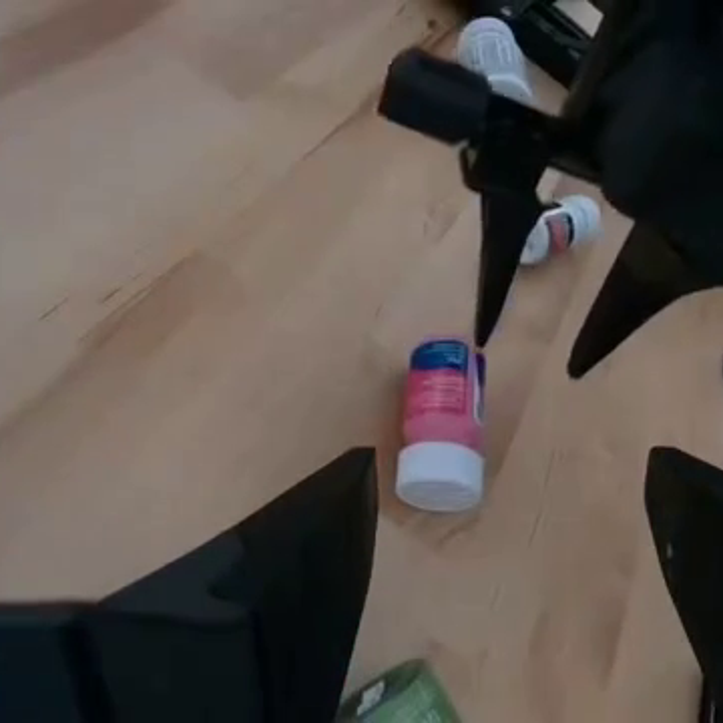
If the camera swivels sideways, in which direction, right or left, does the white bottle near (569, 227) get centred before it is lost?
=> right
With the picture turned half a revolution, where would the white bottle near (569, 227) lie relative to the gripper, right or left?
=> left
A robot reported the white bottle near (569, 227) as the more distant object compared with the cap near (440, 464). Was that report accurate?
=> yes
